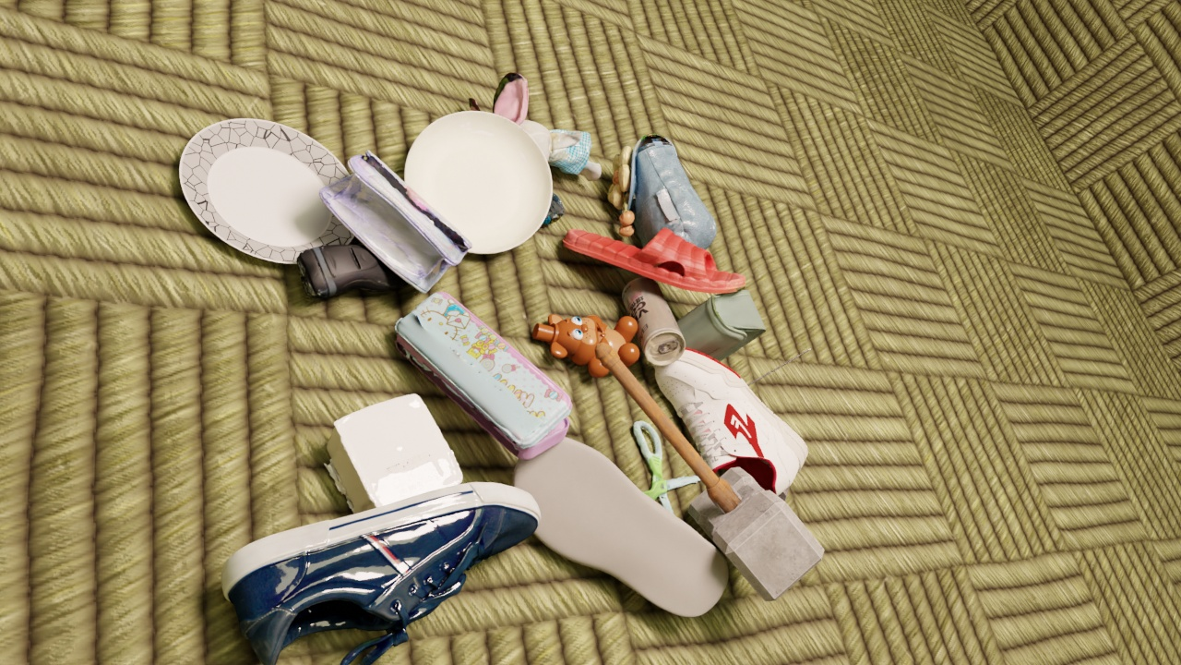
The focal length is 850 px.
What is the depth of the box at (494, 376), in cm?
87.9
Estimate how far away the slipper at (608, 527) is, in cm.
92.1
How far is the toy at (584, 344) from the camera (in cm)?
104.0
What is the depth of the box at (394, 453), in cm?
82.1
